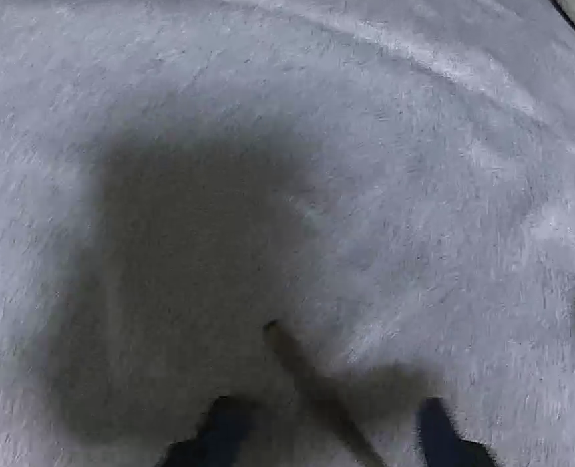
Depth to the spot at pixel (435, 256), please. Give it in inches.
approximately 6.1 inches
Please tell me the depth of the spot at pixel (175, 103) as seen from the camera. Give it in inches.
approximately 6.2 inches
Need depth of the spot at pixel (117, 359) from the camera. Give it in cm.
approximately 12.1 centimeters
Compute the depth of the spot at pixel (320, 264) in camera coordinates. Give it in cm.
approximately 14.5 centimeters
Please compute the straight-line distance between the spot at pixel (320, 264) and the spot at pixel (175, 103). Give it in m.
approximately 0.088 meters
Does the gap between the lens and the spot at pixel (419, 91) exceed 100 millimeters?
yes
